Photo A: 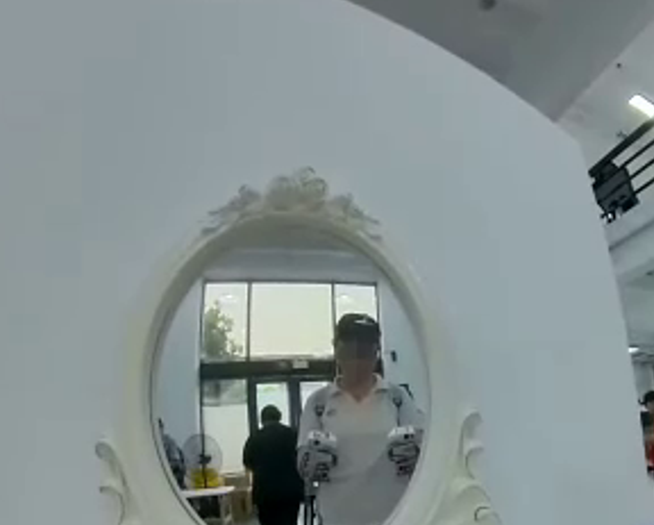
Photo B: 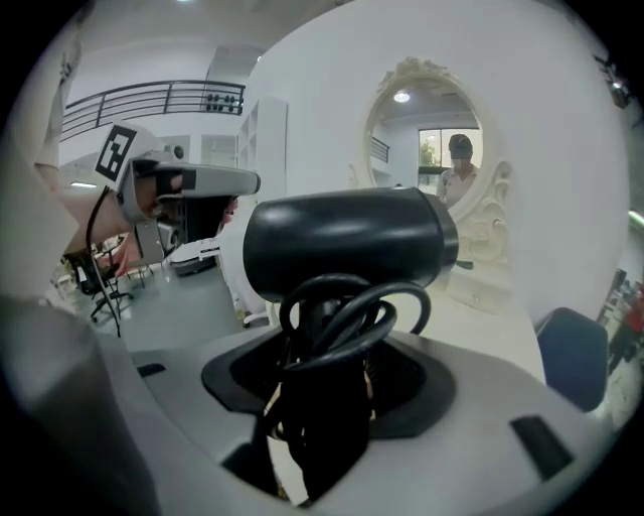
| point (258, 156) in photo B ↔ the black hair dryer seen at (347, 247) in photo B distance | 134.6 centimetres |
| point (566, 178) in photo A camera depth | 85.7 centimetres |
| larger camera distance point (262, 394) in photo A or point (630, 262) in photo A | Point (630, 262) in photo A |
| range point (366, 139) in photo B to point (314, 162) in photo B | 43.9 centimetres |
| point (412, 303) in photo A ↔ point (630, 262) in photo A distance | 270.5 centimetres |
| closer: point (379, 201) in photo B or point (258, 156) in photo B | Point (379, 201) in photo B |
